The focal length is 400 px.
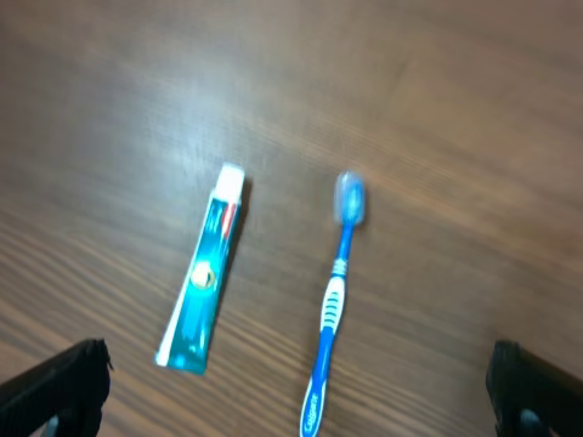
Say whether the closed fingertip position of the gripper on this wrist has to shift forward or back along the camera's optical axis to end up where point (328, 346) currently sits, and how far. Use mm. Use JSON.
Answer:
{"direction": "forward", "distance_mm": 170}

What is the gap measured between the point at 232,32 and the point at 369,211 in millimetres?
169

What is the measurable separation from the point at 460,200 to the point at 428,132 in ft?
0.179

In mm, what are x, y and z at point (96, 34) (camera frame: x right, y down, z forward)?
(-148, -140, 300)

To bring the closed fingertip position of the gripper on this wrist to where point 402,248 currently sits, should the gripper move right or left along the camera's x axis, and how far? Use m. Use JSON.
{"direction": "right", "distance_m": 0.078}

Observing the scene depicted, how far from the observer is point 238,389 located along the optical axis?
0.275 meters

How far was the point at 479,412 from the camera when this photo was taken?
26.6 centimetres

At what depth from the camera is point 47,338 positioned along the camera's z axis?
28.4 centimetres

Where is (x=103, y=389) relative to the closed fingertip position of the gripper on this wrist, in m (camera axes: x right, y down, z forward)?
(-0.047, 0.007, 0.000)

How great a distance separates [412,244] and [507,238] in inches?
2.66

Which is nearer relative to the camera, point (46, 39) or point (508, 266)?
point (508, 266)

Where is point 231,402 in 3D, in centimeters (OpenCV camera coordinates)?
(-4.2, 12.8, 27.4)

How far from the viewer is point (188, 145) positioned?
290mm

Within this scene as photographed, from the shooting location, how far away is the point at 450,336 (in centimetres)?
27.1

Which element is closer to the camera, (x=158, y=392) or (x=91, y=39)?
(x=158, y=392)

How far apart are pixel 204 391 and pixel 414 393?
14.6 centimetres

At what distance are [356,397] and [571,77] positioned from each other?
0.280 metres

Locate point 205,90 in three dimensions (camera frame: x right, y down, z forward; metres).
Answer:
(-0.063, -0.095, 0.293)

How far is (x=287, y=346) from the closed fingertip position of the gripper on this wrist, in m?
0.189

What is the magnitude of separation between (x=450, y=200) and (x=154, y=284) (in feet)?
0.718

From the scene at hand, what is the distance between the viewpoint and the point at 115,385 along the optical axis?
0.279 m

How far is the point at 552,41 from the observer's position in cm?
28.5

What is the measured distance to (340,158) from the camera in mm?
285

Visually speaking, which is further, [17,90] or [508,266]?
[17,90]

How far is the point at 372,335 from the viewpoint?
274 millimetres
